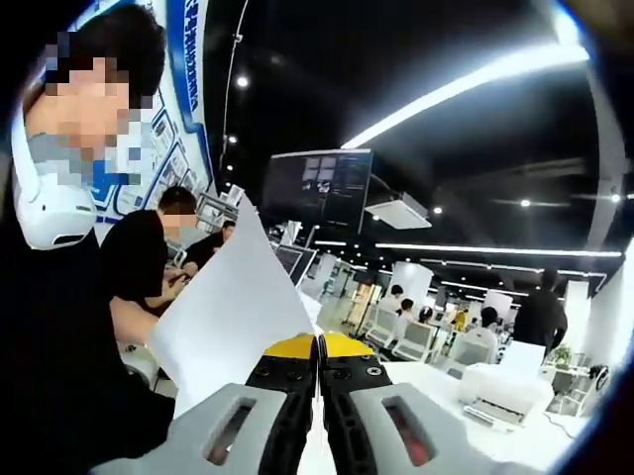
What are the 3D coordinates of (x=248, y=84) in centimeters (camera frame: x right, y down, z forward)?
(-91.2, -205.3, 206.1)

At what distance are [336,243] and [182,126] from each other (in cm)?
446.9

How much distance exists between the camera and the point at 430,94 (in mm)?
1118

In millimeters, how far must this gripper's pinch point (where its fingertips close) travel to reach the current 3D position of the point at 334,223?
717

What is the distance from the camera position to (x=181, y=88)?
1.308 m

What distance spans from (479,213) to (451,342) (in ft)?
10.474

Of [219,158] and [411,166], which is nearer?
[411,166]

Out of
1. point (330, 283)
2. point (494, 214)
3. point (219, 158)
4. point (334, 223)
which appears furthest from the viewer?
point (330, 283)

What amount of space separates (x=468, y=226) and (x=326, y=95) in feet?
10.609

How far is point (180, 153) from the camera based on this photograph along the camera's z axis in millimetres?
2276

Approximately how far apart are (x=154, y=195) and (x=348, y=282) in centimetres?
460.9

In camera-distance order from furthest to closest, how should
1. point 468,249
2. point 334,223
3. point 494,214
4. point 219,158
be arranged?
point 219,158 > point 468,249 > point 494,214 > point 334,223

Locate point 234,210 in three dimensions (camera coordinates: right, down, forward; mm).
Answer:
(-1939, -707, 4557)

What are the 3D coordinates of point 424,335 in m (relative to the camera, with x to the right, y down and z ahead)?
(1.358, 1.214, 2.203)

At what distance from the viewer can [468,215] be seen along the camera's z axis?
9.415ft

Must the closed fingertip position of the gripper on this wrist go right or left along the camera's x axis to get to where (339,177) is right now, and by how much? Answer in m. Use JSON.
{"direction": "right", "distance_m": 0.078}

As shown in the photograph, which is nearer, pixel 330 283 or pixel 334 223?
pixel 334 223

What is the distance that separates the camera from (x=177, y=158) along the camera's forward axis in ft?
7.417

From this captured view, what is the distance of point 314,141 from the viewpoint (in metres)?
2.906

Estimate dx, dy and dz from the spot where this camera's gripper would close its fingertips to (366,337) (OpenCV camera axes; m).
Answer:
(0.767, 1.513, 2.910)

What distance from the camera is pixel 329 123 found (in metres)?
2.444

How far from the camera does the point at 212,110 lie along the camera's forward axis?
239.1 cm

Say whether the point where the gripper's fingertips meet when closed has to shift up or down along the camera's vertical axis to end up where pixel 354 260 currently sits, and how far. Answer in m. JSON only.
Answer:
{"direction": "down", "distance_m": 0.494}

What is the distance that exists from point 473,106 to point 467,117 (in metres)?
0.170

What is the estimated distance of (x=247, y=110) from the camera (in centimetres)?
260.6

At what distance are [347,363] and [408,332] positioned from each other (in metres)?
2.864

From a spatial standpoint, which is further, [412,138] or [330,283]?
[330,283]
